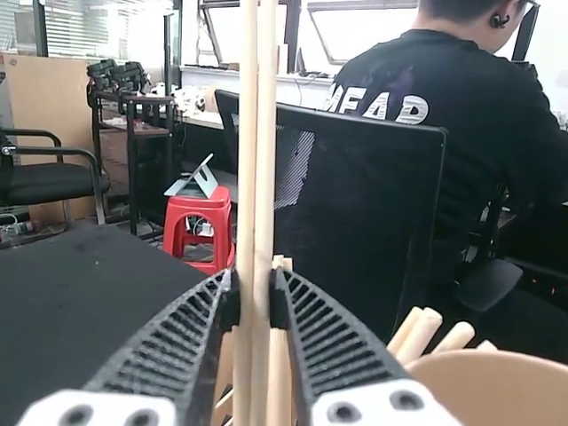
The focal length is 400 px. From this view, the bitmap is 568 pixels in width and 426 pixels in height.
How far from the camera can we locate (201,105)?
238.8cm

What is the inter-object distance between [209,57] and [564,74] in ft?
7.543

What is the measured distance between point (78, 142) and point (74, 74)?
0.370 meters

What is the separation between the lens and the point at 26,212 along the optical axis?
84.45 inches

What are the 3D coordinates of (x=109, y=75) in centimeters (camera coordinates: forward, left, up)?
(227.1, 95.0, 74.0)

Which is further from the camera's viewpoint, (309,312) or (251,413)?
(251,413)

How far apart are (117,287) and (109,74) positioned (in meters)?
2.076

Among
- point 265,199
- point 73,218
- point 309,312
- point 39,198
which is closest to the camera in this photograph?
point 309,312

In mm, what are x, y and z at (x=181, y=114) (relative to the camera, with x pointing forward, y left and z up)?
(2321, 561, 539)

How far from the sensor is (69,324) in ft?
1.491

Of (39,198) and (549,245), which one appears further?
(39,198)

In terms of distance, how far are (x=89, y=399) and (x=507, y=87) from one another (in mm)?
710

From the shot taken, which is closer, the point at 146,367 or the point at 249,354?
the point at 146,367

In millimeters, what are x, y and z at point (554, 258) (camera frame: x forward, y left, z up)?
(1271, -865, -160)

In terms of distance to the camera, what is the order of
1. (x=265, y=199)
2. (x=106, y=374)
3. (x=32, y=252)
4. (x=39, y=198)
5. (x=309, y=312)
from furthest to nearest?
(x=39, y=198) > (x=32, y=252) > (x=265, y=199) > (x=309, y=312) > (x=106, y=374)

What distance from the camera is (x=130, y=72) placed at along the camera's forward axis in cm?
233.1

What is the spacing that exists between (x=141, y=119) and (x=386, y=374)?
7.810ft

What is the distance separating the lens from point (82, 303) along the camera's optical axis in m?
0.490

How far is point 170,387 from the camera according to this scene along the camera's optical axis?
0.082m

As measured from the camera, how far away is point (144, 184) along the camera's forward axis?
7.598 feet

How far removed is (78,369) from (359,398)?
40.2cm

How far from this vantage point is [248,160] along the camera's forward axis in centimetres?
13.4

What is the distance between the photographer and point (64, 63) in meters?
2.216
